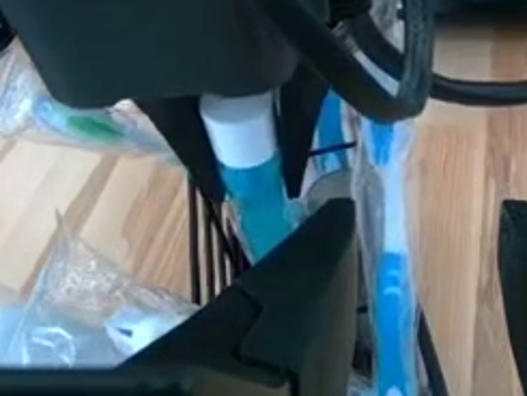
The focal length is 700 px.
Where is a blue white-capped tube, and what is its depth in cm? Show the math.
Location: (239, 117)
Endpoints: (223, 180), (280, 170)
Size in the image = √((280 - 223)² + (180 - 170)²) = 58 px
True size ≈ 1.8 cm
Distance from the camera = focal length · true size / size in the image = 700 · 1.8 / 58 = 21.7 cm
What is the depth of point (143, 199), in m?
0.402
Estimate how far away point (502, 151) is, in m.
0.392
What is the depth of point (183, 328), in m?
0.065
